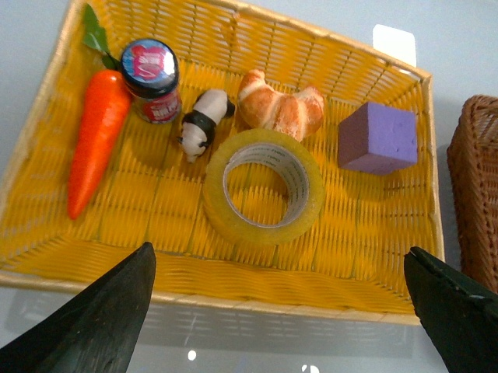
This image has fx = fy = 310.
On the wrist cam picture, the small jar located at (152, 81) is away from where the fingers aim, vertically, by 21 mm up.
The left-right offset of the small jar located at (152, 81) with respect to the end effector is 85 mm left.
Along where the gripper points, the separation between its tips and the tape located at (264, 187) is 214 mm.
